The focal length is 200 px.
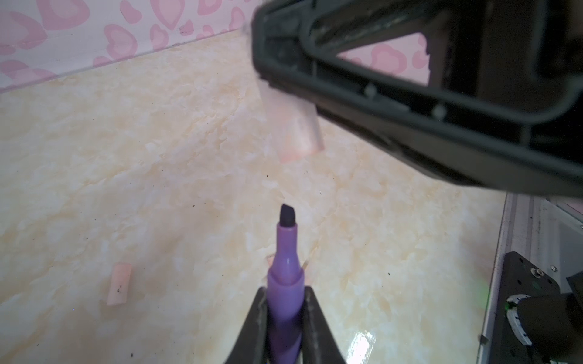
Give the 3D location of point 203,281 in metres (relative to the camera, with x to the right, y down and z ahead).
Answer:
(-0.090, 0.106, 0.231)

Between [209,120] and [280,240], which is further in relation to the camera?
[209,120]

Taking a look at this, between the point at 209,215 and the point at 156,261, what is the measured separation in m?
0.074

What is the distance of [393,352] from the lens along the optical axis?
0.228 m

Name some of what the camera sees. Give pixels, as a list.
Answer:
- purple pen (285, 271)

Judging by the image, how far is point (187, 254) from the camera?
9.53 inches

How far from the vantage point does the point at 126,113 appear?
334mm

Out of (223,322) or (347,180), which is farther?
(347,180)

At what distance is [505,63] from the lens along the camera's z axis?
0.048 meters

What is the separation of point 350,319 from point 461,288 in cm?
17.4

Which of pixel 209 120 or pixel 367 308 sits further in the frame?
pixel 209 120

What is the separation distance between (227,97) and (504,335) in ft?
1.722

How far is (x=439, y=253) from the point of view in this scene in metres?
0.304

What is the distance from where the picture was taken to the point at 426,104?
0.151 ft

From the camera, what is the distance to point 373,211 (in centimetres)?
32.1

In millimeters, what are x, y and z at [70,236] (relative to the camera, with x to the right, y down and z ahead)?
(-240, 58, 230)

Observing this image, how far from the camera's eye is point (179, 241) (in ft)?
0.814

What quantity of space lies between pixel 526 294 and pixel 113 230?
1.783 feet
